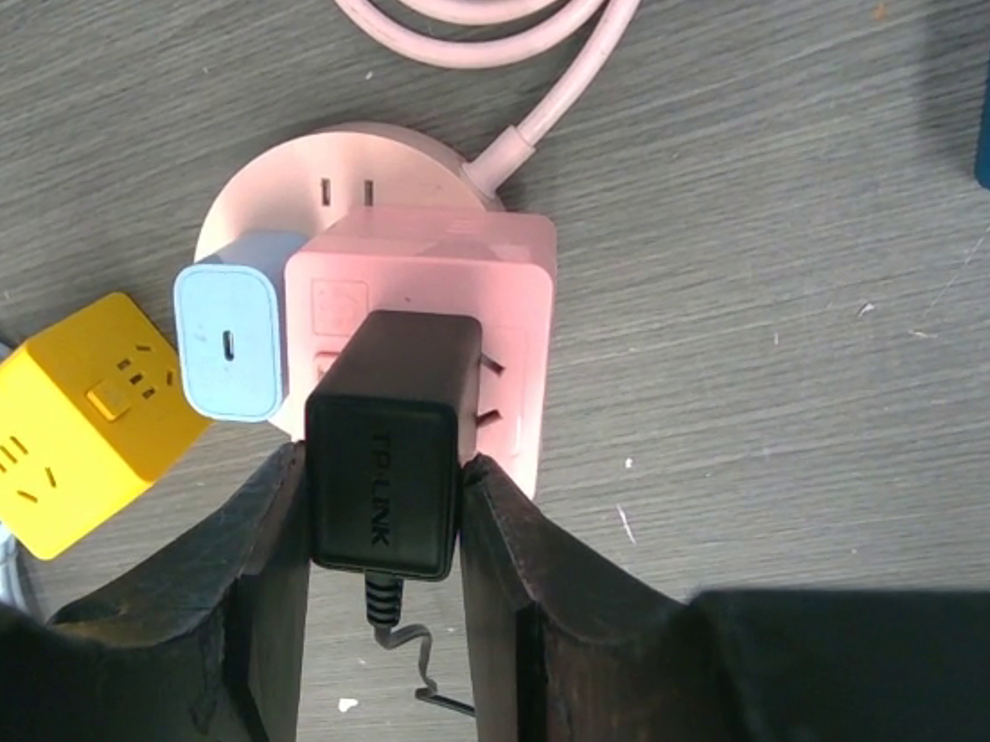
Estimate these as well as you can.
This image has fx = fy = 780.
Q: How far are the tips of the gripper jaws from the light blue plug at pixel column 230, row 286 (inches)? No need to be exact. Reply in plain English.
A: The distance from the fingertips to the light blue plug at pixel column 230, row 286 is 3 inches.
